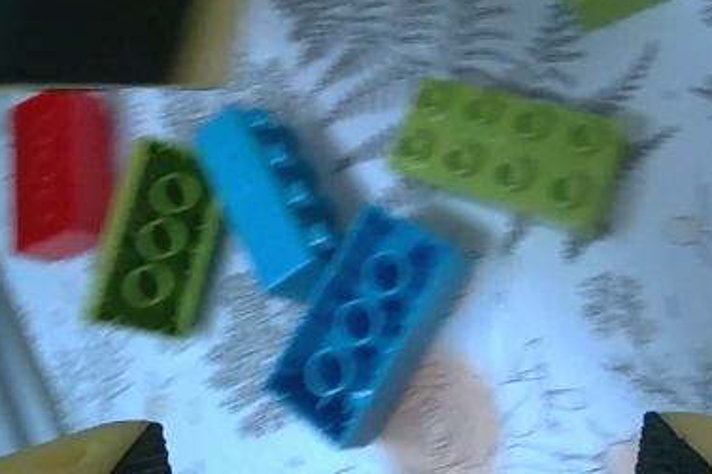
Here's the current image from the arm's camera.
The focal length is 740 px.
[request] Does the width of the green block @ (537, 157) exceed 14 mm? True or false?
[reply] true
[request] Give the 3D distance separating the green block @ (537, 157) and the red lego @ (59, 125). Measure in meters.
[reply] 0.186 m
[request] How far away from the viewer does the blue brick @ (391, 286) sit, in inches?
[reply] 8.5 in
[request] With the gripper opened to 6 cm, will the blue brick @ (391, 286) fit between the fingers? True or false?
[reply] true
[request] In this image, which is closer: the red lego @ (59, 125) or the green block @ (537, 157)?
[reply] the green block
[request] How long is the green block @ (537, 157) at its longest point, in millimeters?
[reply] 64 mm
